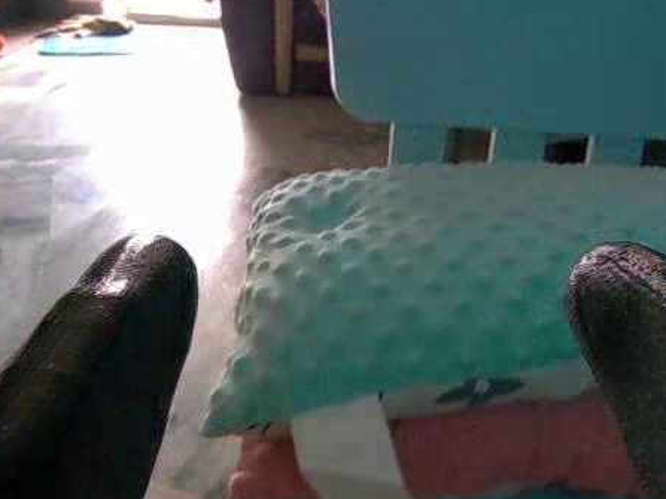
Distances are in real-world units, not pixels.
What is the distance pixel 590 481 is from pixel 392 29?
370 mm

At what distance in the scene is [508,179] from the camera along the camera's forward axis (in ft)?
1.456

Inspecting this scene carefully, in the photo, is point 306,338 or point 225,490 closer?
point 306,338

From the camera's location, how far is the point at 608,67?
1.707ft

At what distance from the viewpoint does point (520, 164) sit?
0.480 meters

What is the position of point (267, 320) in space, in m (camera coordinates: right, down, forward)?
(-0.036, 0.040, 0.343)

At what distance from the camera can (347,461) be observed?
31.3 centimetres

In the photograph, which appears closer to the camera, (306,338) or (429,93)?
(306,338)

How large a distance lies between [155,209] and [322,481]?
1.137m

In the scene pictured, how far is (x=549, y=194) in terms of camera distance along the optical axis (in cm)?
41.0

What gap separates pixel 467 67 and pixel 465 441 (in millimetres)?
320

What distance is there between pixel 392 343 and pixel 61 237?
3.588 feet

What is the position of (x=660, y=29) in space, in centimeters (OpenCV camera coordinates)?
(28.4, -19.1, 50.8)

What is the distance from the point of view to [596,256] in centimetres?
10.3

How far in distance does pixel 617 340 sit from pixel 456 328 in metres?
0.239

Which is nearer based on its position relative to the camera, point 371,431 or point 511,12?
point 371,431

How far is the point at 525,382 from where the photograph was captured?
32.8 cm

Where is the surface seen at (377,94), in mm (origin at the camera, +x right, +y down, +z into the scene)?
(40, -135, 525)

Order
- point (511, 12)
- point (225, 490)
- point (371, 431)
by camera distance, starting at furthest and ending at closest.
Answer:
point (225, 490) → point (511, 12) → point (371, 431)

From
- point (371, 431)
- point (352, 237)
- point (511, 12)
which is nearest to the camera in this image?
point (371, 431)

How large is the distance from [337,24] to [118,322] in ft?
1.557

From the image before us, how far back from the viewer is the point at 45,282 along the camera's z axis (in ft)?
3.650

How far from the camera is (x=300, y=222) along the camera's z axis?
416mm
